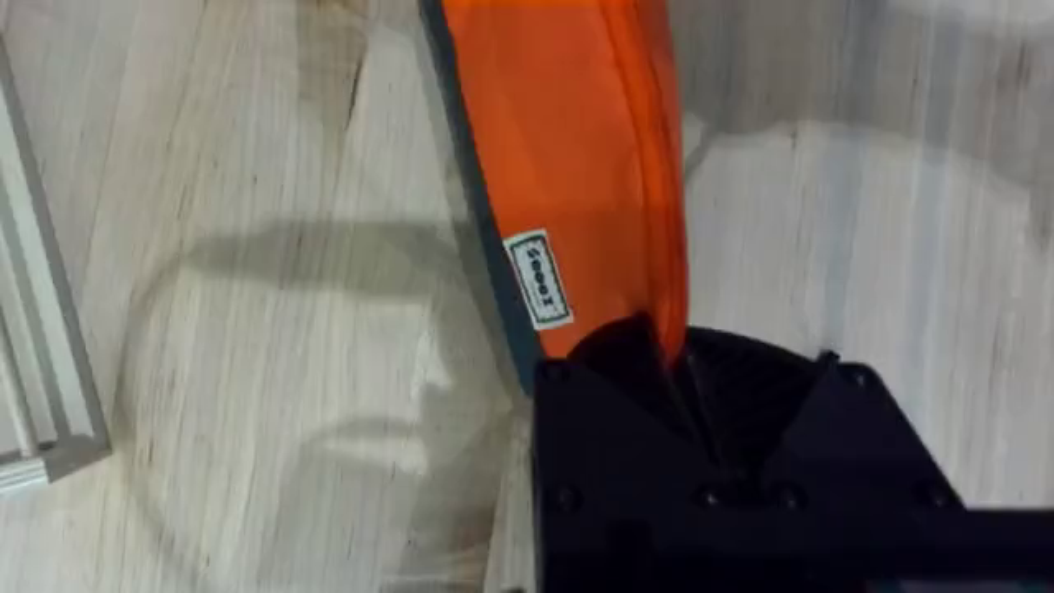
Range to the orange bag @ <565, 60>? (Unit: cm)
It's 20.4 centimeters away.

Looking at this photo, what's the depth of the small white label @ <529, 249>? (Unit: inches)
About 8.8 inches from the camera.

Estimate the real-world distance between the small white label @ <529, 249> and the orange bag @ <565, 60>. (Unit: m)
It's about 0.067 meters.

